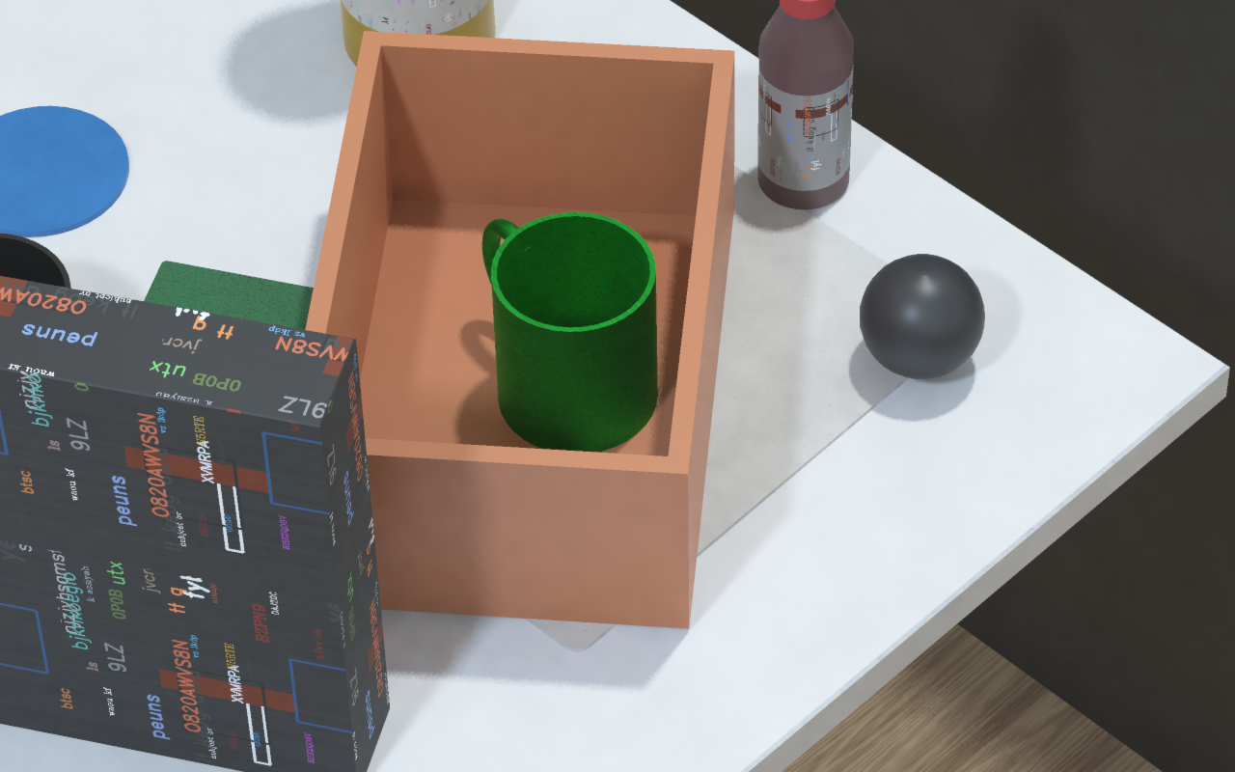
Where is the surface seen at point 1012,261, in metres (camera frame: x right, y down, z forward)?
(0.217, -0.069, 2.348)

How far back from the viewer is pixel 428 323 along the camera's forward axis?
2316 millimetres

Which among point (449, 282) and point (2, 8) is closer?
point (449, 282)

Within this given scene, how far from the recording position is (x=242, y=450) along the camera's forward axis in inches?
76.15

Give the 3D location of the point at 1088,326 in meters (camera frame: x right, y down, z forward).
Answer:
(0.255, -0.032, 2.314)

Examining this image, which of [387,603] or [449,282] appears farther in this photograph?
[449,282]

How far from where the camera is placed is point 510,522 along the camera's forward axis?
2126 millimetres

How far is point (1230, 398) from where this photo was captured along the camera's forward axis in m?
2.782

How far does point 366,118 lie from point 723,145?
0.621ft

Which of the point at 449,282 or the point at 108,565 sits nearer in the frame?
the point at 108,565

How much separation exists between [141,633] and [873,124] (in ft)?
3.232

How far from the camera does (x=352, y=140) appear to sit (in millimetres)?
2245

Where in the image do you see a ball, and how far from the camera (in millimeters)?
(921, 317), 2238 millimeters

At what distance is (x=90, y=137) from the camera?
2.419 meters

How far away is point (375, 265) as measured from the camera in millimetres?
2325

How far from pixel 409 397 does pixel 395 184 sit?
0.149 m

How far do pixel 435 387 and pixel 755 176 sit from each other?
0.780 feet

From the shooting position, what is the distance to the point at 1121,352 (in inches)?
90.58
